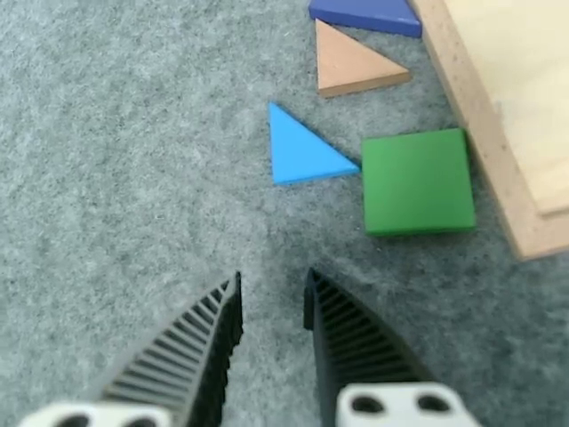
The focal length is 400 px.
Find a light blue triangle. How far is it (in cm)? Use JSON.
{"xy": [303, 157], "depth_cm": 14.2}
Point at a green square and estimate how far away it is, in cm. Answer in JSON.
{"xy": [418, 189], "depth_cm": 12.6}
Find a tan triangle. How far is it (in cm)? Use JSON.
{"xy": [350, 67], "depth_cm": 14.6}
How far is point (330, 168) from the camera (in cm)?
13.9
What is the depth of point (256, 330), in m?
0.137
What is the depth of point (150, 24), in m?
0.180
